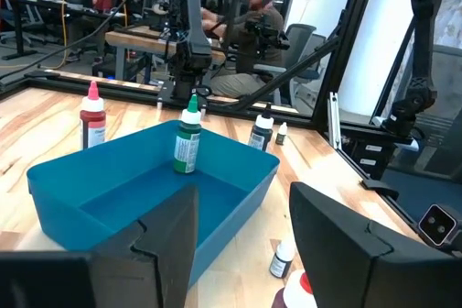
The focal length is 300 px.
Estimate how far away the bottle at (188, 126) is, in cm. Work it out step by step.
Physical span: about 12.0 cm
Edges: (182, 172), (194, 94)
Apparent span = sqrt((194 - 182)^2 + (172 - 94)^2) = 79 px
Distance = focal length * physical span / apparent span = 300 * 12.0 / 79 = 45.6 cm
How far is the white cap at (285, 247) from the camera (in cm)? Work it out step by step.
Physical span: about 2.2 cm
Edges: (285, 238), (285, 261)
Apparent span = 261 - 238 = 23 px
Distance = focal length * physical span / apparent span = 300 * 2.2 / 23 = 28.7 cm
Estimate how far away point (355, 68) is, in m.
3.437
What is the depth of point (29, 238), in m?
0.293
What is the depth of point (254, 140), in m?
0.490
